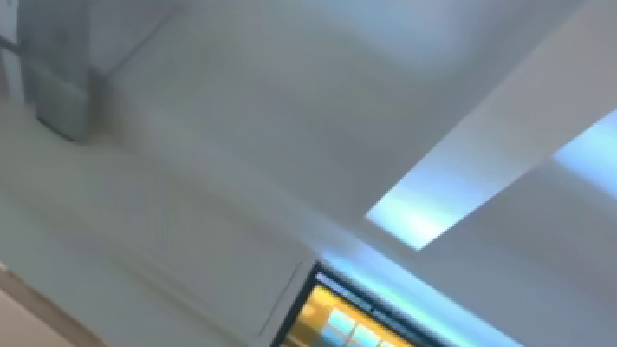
How far does the camera sit from the surface at 127,82 (m)? Digits only.
2.66
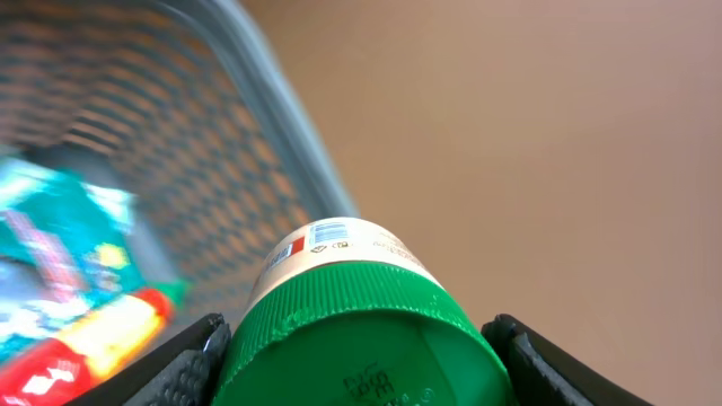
How far does the camera sit from the surface at 520,336 (m)? Digits only.
0.08
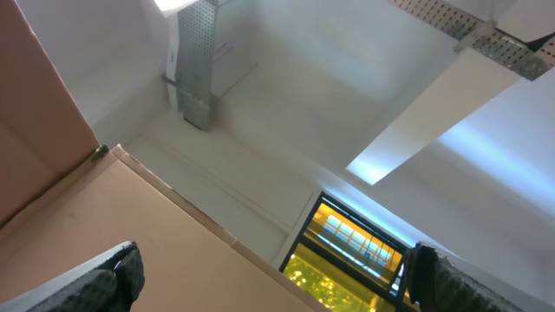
How far does the camera sit from the surface at 108,150 (m)? Digits only.
0.91
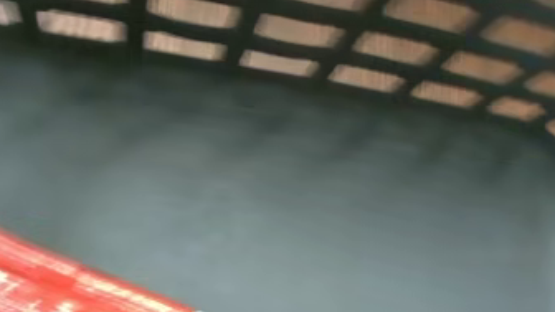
How far does the camera sit from the surface at 284,276 (m)? Digits only.
0.21
